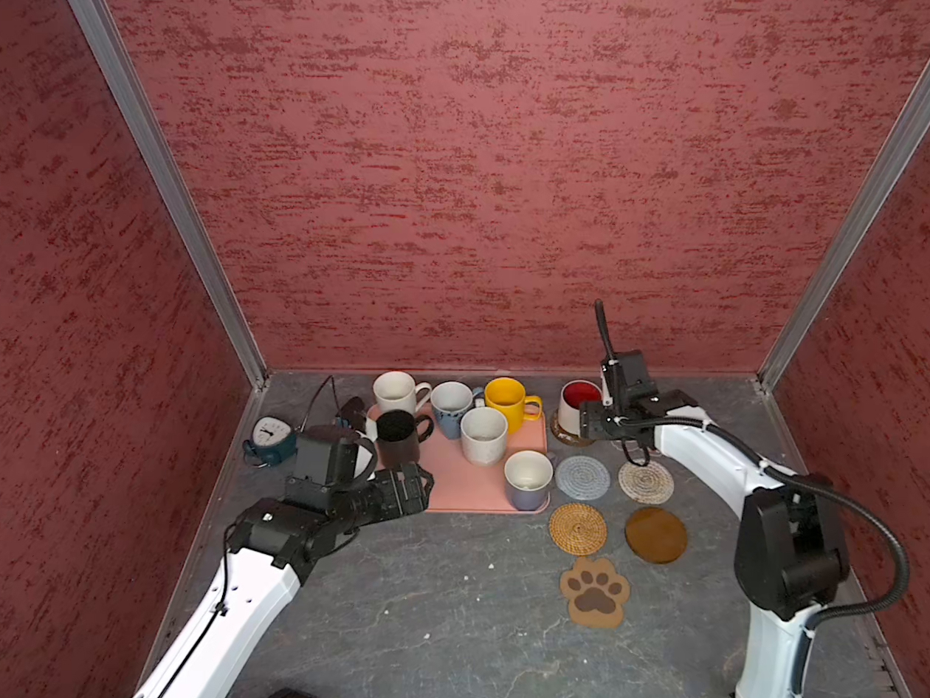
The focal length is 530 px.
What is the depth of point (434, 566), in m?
0.95
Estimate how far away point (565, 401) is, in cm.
106.6
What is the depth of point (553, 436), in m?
1.12
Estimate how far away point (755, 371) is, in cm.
127.7
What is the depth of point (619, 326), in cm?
116.2
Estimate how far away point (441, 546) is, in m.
0.97
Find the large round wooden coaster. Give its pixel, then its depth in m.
(655, 535), 0.989 m
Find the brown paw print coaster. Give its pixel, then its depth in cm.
(596, 594), 90.8 cm
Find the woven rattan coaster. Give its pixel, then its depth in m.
(577, 529), 0.986 m
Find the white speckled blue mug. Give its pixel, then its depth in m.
(449, 398), 1.081 m
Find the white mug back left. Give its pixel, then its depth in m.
(394, 389), 1.106 m
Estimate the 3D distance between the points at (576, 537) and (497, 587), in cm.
17.3
